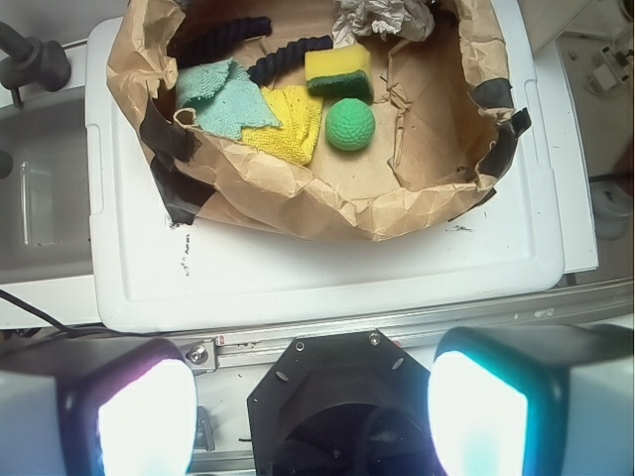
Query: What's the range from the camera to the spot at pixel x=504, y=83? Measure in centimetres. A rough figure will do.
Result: 18 cm
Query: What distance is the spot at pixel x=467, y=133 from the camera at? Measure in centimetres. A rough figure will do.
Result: 26 cm
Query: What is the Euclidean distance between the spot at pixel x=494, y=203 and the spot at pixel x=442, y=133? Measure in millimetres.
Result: 76 mm
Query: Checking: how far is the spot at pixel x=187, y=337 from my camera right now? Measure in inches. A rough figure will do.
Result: 11 in
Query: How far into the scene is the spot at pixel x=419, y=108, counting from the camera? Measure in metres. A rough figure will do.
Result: 0.28 m
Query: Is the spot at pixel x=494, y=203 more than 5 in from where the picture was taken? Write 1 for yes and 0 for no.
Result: 1
